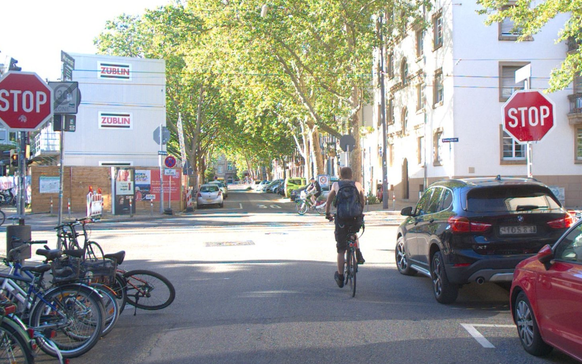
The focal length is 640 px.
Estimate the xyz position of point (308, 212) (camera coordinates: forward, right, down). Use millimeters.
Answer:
(32861, 896, 1489)

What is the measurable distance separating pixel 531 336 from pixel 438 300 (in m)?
2.92

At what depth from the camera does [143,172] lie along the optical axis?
37795 mm

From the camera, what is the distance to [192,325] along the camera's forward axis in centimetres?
742

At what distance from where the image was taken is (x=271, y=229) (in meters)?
22.8

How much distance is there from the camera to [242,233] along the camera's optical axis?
20.5 meters

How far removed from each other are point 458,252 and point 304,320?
7.27 feet

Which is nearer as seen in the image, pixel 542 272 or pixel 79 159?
pixel 542 272

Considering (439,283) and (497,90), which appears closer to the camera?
(439,283)

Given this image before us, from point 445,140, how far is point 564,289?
27.8 meters

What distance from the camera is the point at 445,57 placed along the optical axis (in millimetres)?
34780

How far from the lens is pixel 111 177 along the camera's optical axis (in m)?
37.3

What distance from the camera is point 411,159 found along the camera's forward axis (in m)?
41.5

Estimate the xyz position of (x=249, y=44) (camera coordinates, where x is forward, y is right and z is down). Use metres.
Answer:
(34.23, -2.19, -6.96)

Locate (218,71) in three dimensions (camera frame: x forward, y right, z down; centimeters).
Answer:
(4385, -492, -716)

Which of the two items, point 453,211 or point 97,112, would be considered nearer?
point 453,211

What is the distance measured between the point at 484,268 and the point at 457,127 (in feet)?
87.7

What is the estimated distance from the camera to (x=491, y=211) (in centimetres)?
806

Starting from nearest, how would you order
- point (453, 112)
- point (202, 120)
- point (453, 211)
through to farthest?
point (453, 211)
point (453, 112)
point (202, 120)

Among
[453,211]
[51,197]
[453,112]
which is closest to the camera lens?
[453,211]

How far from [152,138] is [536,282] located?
35.8 meters

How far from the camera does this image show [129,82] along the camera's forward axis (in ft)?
129

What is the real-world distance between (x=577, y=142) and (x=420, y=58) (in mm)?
10459
